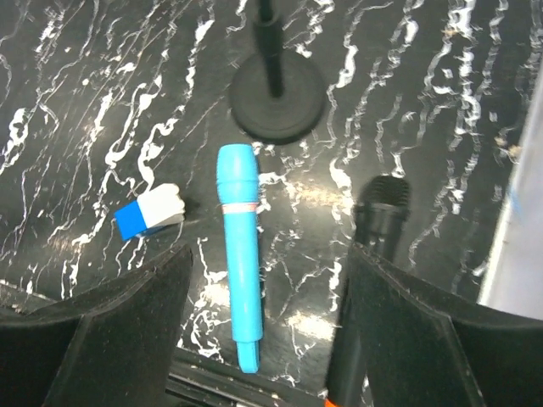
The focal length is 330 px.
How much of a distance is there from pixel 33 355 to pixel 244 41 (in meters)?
0.404

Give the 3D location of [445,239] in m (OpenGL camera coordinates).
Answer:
(0.187, -0.035, -0.358)

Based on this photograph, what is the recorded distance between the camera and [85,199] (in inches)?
15.27

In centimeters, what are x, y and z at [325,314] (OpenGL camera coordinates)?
(5.8, -11.6, -36.0)

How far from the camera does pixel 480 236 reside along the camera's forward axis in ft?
1.168

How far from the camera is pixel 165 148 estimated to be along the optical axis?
0.387 m

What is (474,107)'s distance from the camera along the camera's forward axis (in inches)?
14.48

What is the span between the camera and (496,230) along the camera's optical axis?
0.356m

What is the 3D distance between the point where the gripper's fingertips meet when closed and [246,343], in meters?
0.224

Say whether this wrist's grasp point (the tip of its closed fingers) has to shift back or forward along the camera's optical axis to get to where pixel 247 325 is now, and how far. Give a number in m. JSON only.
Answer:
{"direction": "forward", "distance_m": 0.182}

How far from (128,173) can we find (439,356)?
38.4cm

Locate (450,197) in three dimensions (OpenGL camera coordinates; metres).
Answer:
(0.196, 0.011, -0.361)

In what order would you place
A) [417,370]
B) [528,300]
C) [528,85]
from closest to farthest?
[417,370], [528,300], [528,85]

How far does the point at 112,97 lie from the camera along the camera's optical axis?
396mm

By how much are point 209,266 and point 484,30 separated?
0.411 metres

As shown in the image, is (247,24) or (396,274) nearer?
(396,274)

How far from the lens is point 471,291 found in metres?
0.352

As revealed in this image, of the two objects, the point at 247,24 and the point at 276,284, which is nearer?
the point at 276,284

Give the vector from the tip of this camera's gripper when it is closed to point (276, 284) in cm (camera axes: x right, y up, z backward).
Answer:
(0.6, -6.5, -21.7)

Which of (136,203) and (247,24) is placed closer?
(136,203)

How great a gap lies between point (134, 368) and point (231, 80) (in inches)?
14.02

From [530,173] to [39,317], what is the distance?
1.437ft

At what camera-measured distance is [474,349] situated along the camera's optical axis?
55mm

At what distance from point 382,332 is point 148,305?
0.070 meters

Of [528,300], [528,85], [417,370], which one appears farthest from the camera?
[528,85]

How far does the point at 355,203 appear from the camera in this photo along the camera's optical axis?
36.8 cm

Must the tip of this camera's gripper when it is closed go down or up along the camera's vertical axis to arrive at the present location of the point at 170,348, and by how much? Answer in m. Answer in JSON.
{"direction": "down", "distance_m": 0.031}
